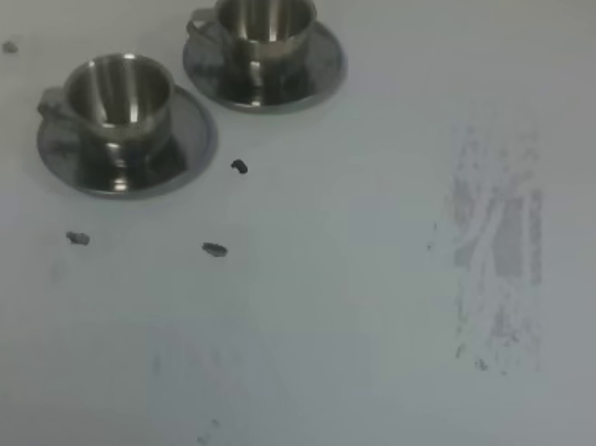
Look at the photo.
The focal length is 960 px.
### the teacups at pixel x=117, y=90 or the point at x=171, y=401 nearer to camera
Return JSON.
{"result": "point at x=171, y=401"}

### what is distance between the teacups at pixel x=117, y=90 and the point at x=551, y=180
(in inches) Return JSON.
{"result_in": 9.3}

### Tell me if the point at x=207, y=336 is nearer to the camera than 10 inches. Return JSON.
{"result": false}

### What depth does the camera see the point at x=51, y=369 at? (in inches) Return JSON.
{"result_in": 16.8}

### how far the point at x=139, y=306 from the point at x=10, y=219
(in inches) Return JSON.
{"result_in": 3.6}

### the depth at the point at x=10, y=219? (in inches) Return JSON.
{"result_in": 19.3}

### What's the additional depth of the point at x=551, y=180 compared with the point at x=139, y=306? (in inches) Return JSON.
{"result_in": 2.7}

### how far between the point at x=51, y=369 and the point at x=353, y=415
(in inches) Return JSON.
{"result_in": 5.4}

